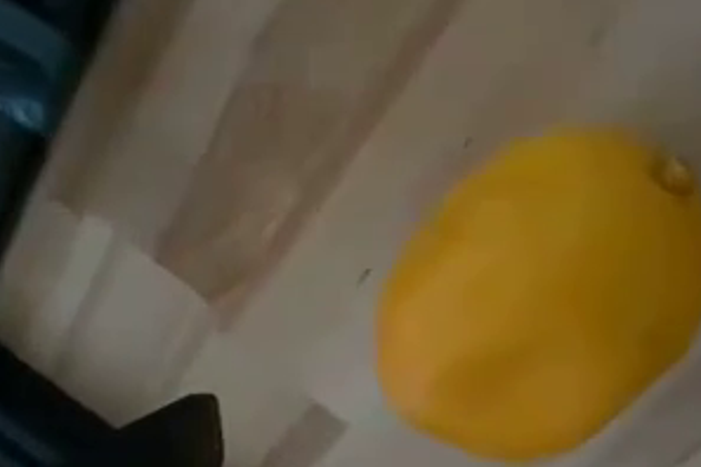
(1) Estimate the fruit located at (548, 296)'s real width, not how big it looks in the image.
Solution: 5 centimetres.
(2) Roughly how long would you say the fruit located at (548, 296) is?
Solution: 7 centimetres.
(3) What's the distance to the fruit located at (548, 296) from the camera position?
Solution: 13 centimetres.
